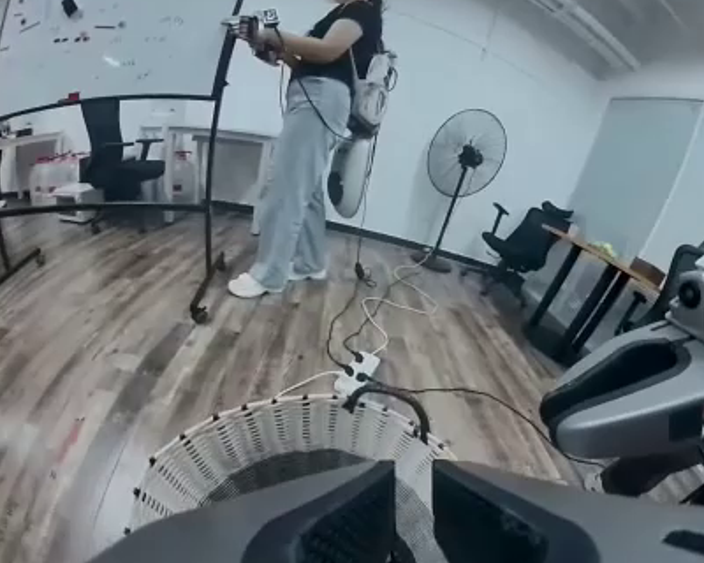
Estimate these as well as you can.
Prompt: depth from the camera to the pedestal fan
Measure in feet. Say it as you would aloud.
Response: seven feet

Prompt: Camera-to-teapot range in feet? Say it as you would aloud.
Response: not in the image

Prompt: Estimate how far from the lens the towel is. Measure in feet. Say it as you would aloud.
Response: not found

